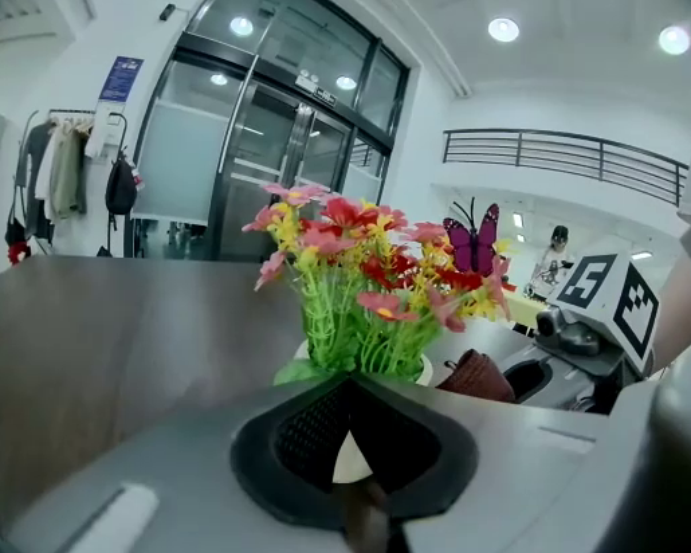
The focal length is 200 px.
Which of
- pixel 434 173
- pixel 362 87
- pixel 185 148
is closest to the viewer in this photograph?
pixel 185 148

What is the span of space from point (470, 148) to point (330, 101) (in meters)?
3.018

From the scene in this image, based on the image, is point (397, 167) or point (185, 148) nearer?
point (185, 148)

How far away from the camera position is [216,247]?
214.2 centimetres

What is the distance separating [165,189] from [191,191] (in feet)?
0.901

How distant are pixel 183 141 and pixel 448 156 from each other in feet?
15.251

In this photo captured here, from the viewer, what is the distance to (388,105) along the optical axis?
301.1 cm

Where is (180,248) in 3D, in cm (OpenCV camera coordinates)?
(-189.2, -31.5, 194.9)

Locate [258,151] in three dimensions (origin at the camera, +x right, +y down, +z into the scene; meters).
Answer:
(-1.040, -1.496, 2.086)

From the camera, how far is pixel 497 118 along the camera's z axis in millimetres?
2911

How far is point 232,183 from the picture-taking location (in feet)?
6.697

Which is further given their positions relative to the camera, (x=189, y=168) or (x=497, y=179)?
(x=497, y=179)

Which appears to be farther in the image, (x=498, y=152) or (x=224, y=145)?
(x=498, y=152)

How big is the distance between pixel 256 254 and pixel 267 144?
1388mm

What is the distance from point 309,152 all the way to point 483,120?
380.2cm

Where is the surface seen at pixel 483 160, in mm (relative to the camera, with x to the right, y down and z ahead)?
(2728, -2304, 3225)

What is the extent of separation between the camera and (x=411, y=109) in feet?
9.700

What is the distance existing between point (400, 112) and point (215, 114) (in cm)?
315.3

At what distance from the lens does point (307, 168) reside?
2550mm

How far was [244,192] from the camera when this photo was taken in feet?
7.107

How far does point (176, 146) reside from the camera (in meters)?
1.522

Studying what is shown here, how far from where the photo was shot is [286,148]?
2.270 metres

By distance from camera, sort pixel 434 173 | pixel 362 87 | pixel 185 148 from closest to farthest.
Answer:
pixel 185 148 < pixel 362 87 < pixel 434 173
